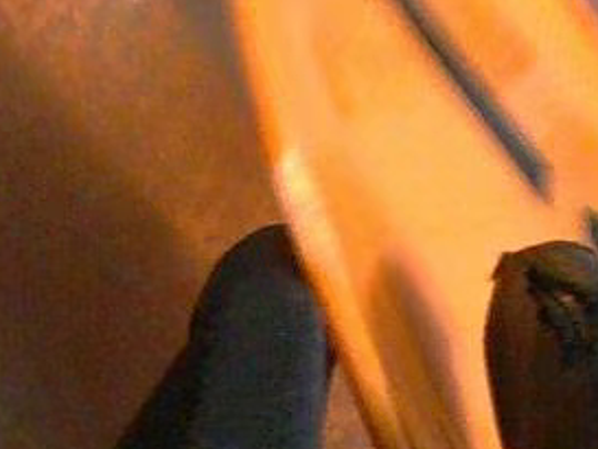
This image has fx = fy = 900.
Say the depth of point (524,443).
3.3 inches

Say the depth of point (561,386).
2.9 inches

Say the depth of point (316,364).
2.9 inches

